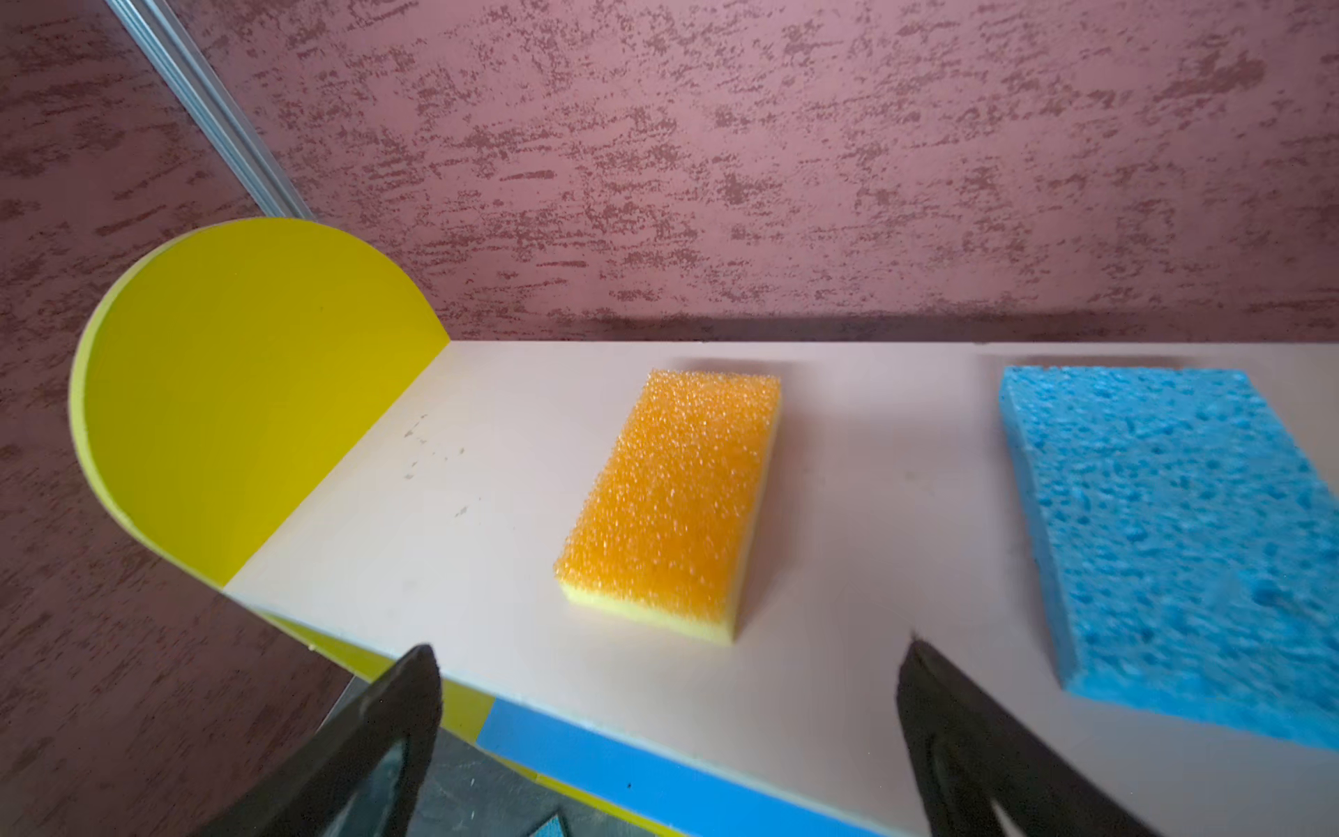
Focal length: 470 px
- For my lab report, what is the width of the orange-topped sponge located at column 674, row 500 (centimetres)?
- 7.2 cm
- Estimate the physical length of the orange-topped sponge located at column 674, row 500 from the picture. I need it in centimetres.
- 11.6 cm
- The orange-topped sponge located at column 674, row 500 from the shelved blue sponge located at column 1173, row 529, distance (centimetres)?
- 16.0 cm
